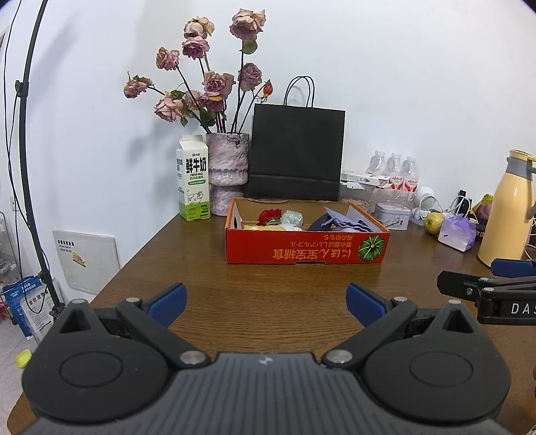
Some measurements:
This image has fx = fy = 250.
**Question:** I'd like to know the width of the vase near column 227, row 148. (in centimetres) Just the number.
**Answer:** 10.7

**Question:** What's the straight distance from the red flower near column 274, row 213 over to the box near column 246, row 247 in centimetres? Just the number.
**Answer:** 10.5

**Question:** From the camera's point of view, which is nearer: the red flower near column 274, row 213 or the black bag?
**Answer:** red flower

